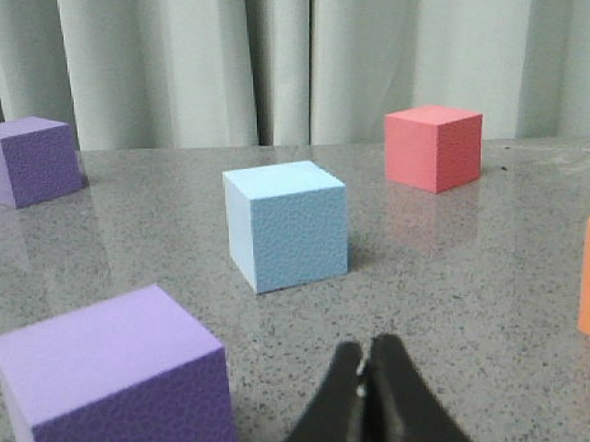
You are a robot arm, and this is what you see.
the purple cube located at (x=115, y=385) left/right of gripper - left
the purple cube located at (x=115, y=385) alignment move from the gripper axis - left by 8.0 cm; down by 4.6 cm
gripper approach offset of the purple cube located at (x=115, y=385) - 6.4 cm
